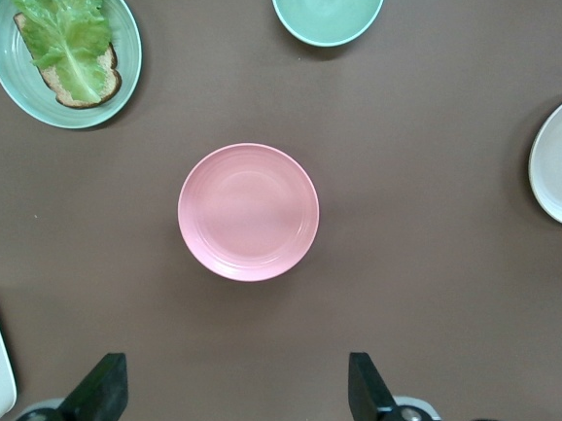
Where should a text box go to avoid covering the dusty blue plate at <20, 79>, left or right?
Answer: right
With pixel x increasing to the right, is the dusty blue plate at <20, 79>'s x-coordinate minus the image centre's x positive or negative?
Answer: negative
